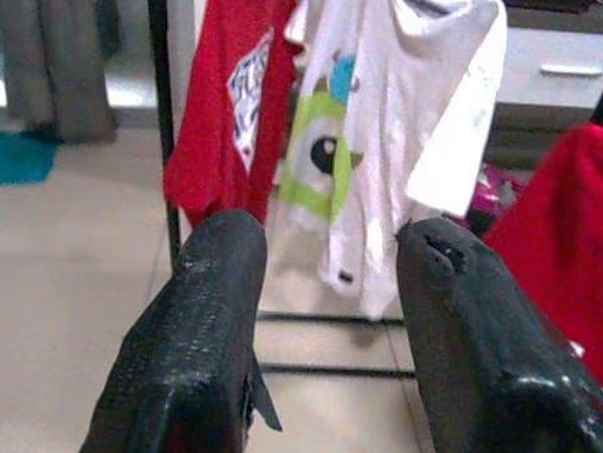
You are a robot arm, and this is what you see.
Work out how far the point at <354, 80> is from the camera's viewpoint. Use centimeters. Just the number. 73.6
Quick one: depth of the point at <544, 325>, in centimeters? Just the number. 6.3
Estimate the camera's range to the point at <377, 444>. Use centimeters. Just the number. 91.2
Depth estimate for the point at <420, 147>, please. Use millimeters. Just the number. 726
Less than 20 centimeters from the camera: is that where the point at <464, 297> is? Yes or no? Yes.
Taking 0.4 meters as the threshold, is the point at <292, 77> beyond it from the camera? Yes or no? Yes.
